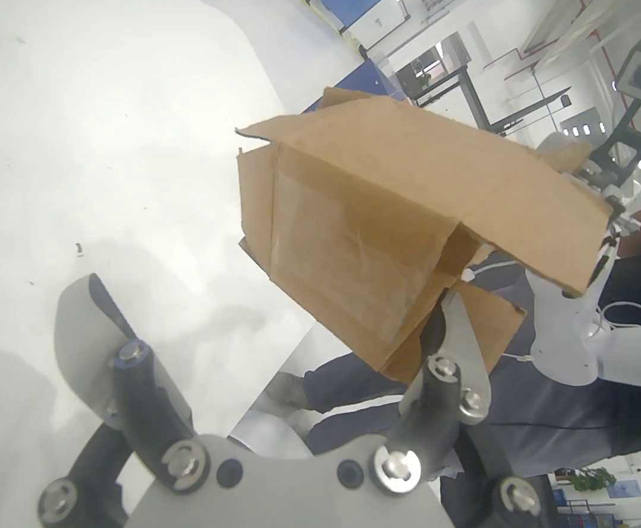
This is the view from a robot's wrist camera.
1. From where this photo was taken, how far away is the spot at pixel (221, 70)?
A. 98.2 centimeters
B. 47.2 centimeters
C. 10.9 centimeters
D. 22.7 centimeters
B
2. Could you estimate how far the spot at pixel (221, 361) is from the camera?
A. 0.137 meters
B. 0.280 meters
B
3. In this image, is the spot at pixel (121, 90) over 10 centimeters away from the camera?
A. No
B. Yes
B
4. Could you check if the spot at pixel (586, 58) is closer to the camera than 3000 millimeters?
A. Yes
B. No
B
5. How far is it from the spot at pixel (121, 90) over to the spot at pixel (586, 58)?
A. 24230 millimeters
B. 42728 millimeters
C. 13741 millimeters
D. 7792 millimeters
D
